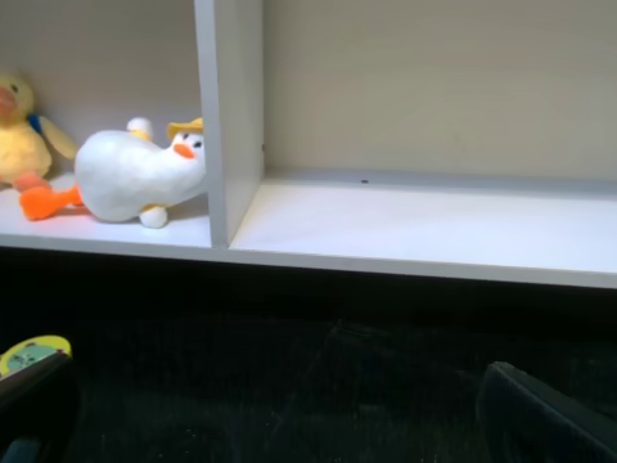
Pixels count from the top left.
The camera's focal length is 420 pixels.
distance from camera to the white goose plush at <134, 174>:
32.5 cm.
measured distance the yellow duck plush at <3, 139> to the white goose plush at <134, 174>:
18.2 cm.
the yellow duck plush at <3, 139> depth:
39.3 cm.
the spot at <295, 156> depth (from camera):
48.4 cm.
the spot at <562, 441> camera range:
7.2 cm.
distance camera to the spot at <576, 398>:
31.8 cm.
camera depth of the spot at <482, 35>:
42.5 cm.
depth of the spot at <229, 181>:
31.5 cm.
